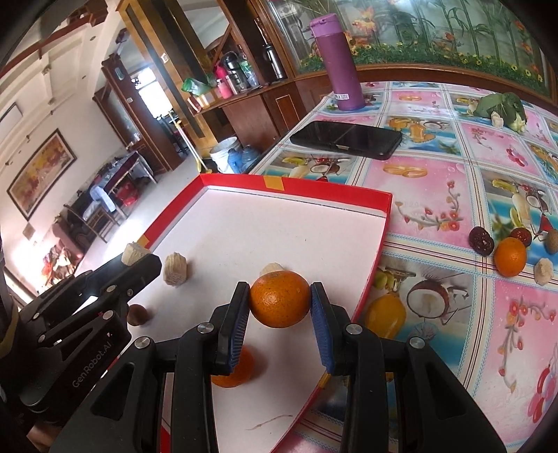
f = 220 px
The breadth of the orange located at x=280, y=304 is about 3.4 cm.
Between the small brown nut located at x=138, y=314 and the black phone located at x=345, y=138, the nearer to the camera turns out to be the small brown nut.
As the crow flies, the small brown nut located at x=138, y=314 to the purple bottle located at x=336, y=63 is 50.2 cm.
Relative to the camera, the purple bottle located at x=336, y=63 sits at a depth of 30.8 cm.
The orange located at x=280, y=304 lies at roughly 10.2 cm from the camera.
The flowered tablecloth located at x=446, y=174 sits 17.6 cm from the camera.
